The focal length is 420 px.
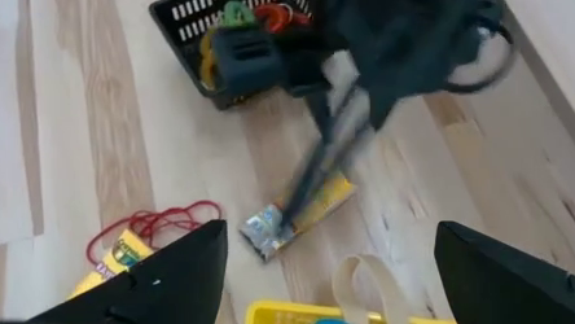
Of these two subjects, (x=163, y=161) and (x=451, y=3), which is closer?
(x=451, y=3)

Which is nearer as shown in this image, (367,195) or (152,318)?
(152,318)

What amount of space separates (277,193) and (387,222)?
0.096m

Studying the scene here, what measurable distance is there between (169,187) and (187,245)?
28.4cm

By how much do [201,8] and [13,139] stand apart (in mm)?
204

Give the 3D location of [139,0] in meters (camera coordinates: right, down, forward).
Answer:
(-0.156, -0.170, 0.444)

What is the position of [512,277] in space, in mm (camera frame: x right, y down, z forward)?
(40, 21, 74)

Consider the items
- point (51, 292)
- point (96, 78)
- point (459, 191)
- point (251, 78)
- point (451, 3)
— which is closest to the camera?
point (451, 3)

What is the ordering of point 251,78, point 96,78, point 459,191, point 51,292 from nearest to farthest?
point 251,78 < point 51,292 < point 459,191 < point 96,78

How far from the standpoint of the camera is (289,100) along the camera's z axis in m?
0.399

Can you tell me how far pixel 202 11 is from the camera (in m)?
0.391

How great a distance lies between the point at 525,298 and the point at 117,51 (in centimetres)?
42.5

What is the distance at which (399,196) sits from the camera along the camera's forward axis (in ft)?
1.188

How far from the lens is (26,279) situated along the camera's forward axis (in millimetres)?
324

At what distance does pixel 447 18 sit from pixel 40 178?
339 mm

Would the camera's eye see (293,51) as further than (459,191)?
No

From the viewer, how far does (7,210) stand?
0.346 m

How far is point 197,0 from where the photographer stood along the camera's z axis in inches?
14.96

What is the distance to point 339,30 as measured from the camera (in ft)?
0.776

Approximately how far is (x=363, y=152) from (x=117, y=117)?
226mm

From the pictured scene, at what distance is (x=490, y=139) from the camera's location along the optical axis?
38.9 cm

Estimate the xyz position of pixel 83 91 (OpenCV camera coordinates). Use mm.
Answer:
(-191, -66, 396)

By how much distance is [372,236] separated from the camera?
1.138ft
